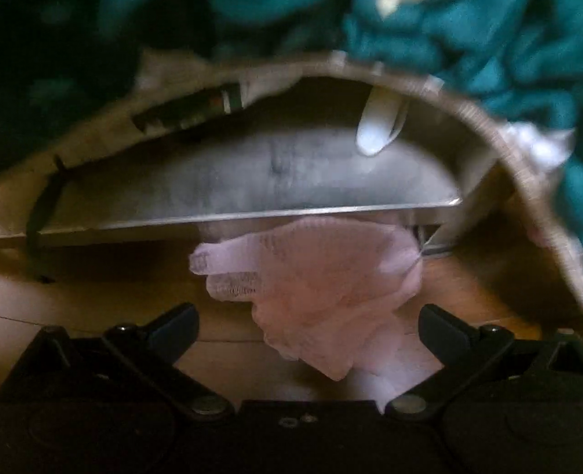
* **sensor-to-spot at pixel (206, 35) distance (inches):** 2.9
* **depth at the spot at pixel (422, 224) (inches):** 7.6
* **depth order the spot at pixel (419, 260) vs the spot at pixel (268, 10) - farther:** spot at pixel (419, 260)
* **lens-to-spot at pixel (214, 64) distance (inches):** 3.4
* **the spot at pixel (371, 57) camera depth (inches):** 3.6
